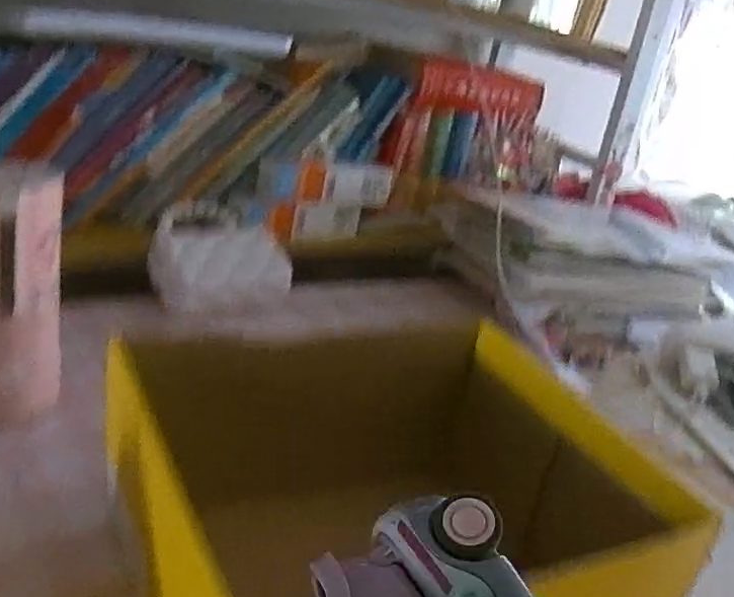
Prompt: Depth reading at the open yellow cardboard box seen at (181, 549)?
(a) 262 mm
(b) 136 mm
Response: (a)

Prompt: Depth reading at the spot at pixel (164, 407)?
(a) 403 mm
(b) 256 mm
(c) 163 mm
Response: (a)

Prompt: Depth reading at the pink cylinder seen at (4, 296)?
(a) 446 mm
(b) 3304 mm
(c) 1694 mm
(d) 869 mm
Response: (a)

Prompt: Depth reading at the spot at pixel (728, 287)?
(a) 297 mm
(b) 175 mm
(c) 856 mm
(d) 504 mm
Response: (c)

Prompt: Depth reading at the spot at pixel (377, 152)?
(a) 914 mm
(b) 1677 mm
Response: (a)

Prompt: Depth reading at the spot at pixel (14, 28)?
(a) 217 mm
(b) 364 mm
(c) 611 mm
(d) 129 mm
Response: (c)

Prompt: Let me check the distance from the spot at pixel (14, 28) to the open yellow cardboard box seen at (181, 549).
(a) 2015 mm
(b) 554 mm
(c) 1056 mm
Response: (b)

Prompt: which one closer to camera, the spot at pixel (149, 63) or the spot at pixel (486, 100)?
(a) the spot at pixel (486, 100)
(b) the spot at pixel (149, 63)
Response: (b)

